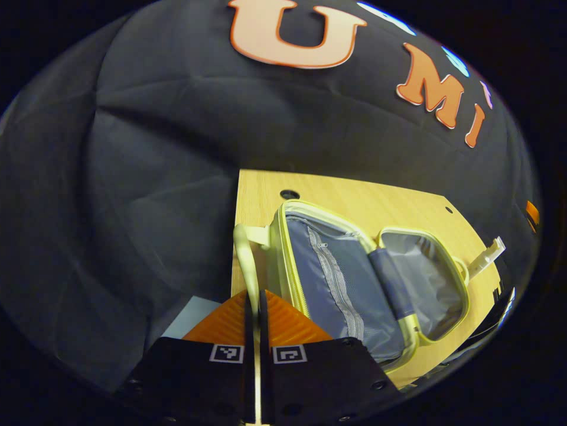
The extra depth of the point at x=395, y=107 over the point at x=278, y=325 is 12 inches.
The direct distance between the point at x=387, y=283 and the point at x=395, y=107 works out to 21 inches.
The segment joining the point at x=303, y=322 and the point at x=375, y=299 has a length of 8 inches.
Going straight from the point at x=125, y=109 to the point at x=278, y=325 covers 22 inches.
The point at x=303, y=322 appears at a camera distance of 4 inches.
